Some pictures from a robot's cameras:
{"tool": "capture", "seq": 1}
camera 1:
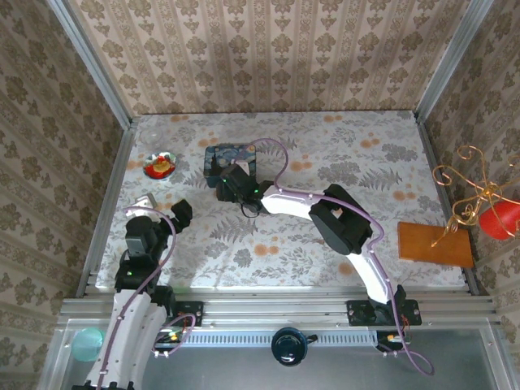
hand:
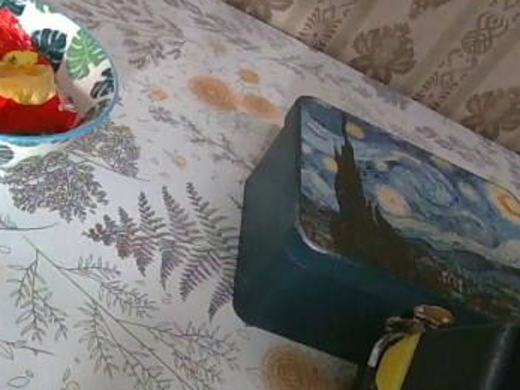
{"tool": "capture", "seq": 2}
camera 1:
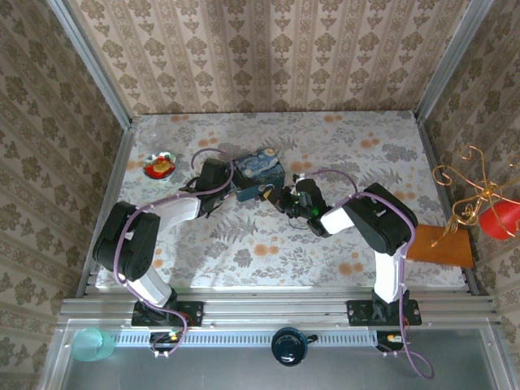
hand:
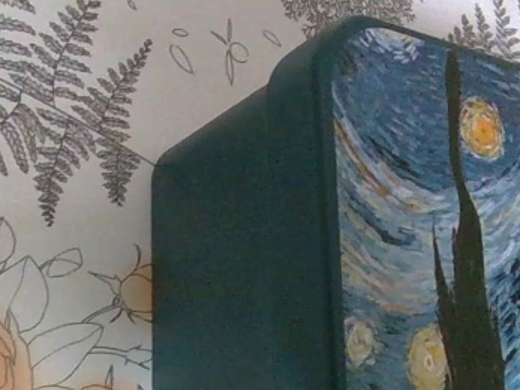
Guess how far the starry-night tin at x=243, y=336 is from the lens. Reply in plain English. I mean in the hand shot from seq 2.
Around 4.3 inches.
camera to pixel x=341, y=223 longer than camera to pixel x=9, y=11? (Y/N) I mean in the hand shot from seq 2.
N.
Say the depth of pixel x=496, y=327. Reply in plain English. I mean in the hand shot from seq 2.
The depth is 4.4 inches.
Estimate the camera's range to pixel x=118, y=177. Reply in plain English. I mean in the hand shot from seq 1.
About 13.8 inches.
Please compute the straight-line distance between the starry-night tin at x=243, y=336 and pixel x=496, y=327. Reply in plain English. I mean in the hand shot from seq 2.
~1.8 inches
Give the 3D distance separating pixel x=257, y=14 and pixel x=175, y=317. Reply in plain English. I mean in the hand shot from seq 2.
The distance is about 4.1 inches.
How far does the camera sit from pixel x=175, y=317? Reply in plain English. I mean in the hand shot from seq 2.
I'd estimate 5.4 inches.
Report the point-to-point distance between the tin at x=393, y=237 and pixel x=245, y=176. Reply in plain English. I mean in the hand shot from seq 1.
The distance is about 5.2 inches.
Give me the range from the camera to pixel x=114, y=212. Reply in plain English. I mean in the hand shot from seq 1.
Estimated at 13.0 inches.
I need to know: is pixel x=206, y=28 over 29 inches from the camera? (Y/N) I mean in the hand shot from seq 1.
N.
